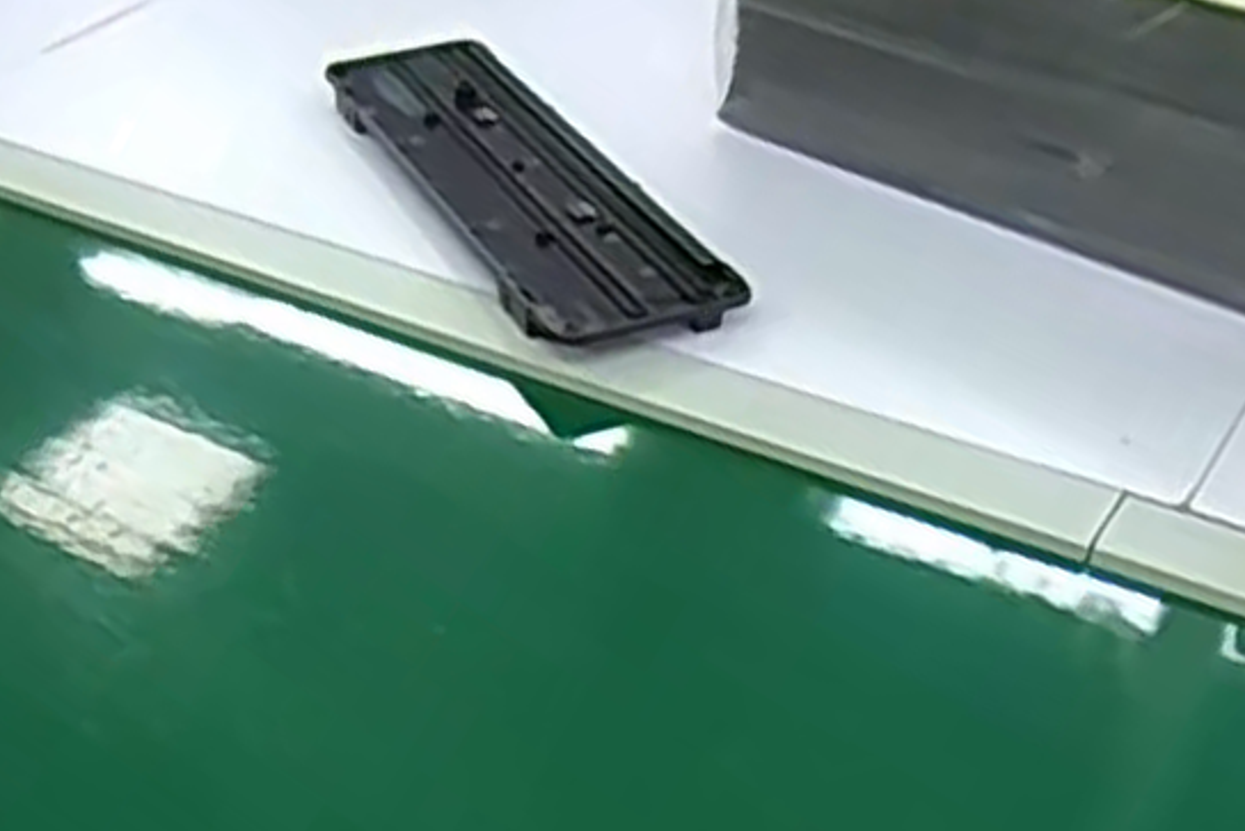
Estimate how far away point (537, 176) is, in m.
0.85
